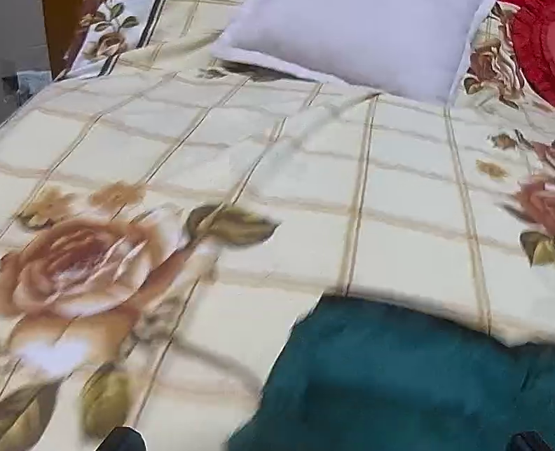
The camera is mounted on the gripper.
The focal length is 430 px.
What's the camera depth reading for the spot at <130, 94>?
Looks like 54.1 centimeters.
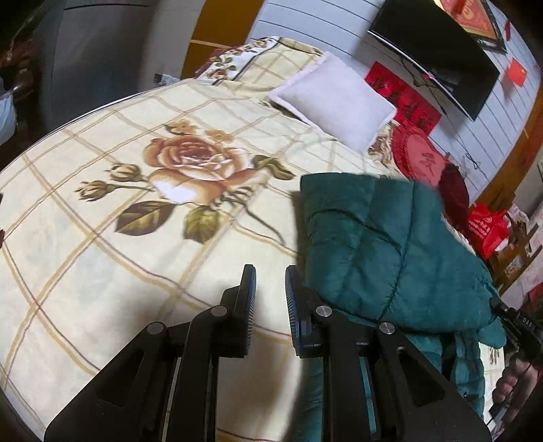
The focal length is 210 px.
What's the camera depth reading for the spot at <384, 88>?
Looks like 79.3 centimeters.
